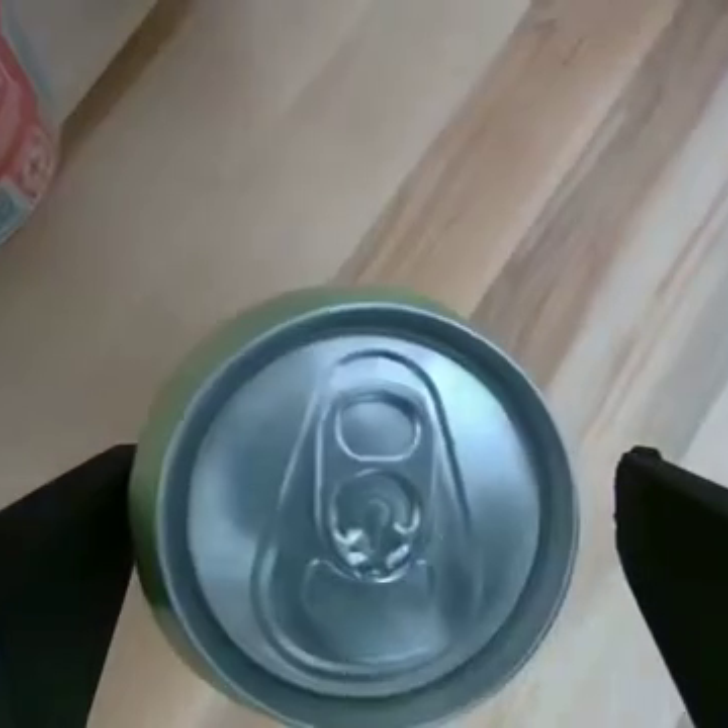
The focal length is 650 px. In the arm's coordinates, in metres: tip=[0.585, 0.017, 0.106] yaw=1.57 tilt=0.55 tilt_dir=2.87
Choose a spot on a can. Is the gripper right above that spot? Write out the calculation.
Can: pixel (356, 502)
Going straight down, the gripper lands at: (382, 477)
Offset right in the picture ≈ -0.011 m
Offset up in the picture ≈ -0.003 m
Picture right, in the arm's axes = (cos(yaw), sin(yaw)) = (cos(1.57), sin(1.57)) = (0.001, 1.000)
Picture up, in the arm's axes = (-sin(yaw), cos(yaw)) = (-1.000, 0.001)
Move = offset right × picture right + offset up × picture up = -0.011 × (0.001, 1.000) + (-0.003) × (-1.000, 0.001) = (0.003, -0.011) m
New position = tip + move = (0.585, 0.017) + (0.003, -0.011) = (0.588, 0.006) m
Length of the move = √(0.003² + (-0.011)²) = 0.011 m
Lined up (within 0.02 m)? 0.011 < 0.02, so yes
